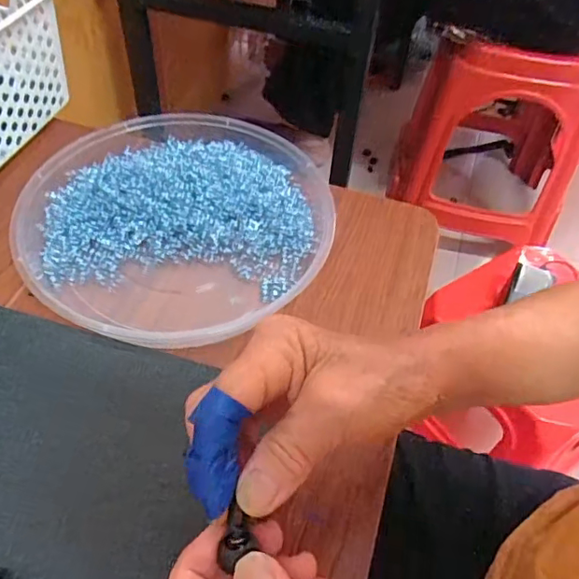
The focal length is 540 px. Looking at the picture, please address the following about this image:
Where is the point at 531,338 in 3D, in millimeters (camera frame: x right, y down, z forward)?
(129, 26, 295)

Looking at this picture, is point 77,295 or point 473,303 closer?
point 77,295

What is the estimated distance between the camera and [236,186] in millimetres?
442

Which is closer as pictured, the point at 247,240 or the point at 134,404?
the point at 134,404

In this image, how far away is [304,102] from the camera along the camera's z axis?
4.169 feet

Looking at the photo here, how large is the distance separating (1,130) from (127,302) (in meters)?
0.20

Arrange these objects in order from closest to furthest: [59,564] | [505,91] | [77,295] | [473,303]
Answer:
[59,564], [77,295], [473,303], [505,91]

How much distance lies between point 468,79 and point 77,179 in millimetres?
713

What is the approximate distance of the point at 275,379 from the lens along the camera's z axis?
0.23 meters

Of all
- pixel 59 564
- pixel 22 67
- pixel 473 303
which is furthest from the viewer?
pixel 473 303

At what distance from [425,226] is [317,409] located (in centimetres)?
29.0

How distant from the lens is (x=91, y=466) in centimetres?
31.4

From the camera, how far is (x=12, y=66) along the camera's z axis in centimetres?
44.8

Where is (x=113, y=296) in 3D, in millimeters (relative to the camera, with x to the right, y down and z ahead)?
(-131, 5, 400)

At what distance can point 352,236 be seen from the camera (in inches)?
17.62

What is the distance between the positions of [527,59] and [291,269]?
2.284ft

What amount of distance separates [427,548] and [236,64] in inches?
40.23

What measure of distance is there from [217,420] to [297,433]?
34mm

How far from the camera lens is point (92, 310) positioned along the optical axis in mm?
390

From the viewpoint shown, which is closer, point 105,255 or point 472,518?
point 105,255

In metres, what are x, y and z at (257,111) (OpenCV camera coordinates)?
(-0.078, -0.426, 1.305)

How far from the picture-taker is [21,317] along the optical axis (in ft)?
1.22

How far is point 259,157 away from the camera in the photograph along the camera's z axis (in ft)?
1.52
